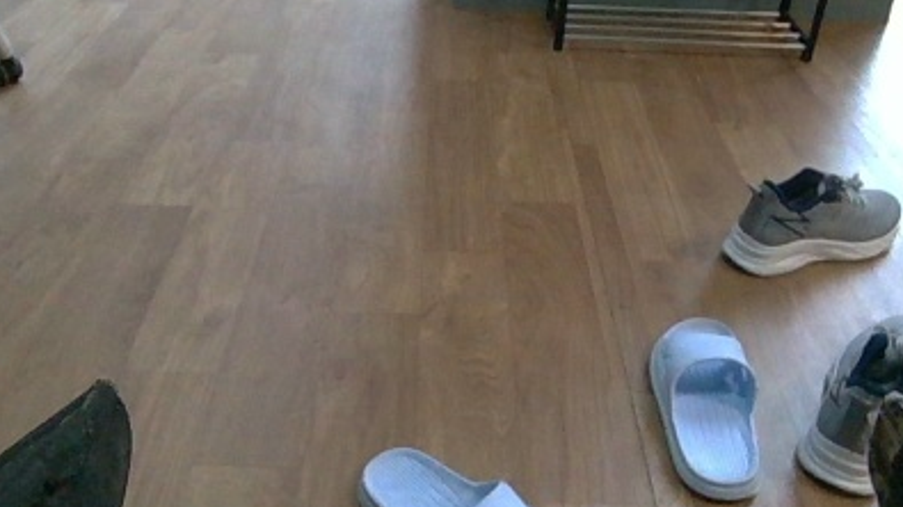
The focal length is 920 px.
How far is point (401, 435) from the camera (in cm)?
80.7
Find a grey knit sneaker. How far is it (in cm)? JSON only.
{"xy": [810, 218], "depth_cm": 101.7}
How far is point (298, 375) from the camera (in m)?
0.868
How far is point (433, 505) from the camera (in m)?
0.723
